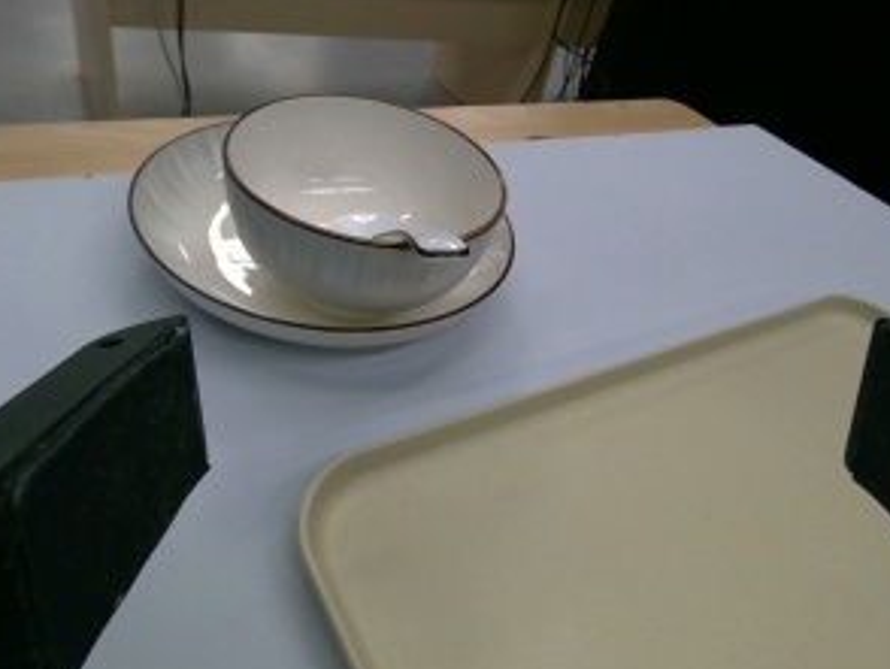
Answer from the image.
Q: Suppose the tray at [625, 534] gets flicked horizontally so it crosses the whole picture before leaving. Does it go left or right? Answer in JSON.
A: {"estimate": "left"}
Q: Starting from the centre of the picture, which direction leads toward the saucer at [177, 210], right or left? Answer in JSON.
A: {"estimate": "left"}
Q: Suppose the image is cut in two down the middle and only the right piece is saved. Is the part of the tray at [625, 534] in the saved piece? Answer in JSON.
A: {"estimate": "yes"}
